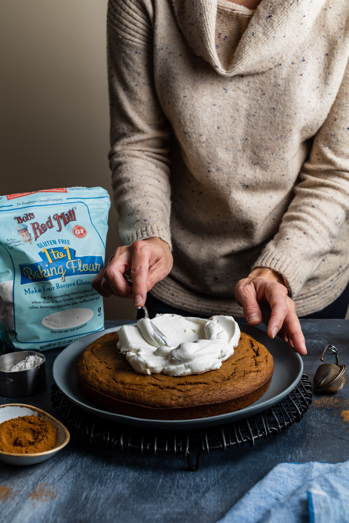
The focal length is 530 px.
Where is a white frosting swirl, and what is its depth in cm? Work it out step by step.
Pixel: (184, 340)
Edges: (117, 347), (239, 338)
Size in pixels = √((239 − 117)² + (347 − 338)²) = 122 px
Real size ≈ 14.9 cm
Depth = focal length × real size / size in pixels = 530 × 14.9 / 122 = 64.7 cm
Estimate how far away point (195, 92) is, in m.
0.93
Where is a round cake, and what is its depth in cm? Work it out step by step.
Pixel: (172, 390)
Edges: (78, 382), (268, 384)
Size in pixels = √((268 − 78)² + (384 − 382)²) = 190 px
Real size ≈ 21.5 cm
Depth = focal length × real size / size in pixels = 530 × 21.5 / 190 = 60.0 cm
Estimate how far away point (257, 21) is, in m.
0.87
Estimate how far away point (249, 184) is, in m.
0.96
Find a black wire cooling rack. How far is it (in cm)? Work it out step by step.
Pixel: (193, 436)
Edges: (69, 426), (300, 420)
Size in pixels = √((300 − 69)² + (426 − 420)²) = 231 px
Real size ≈ 25.2 cm
Depth = focal length × real size / size in pixels = 530 × 25.2 / 231 = 57.8 cm
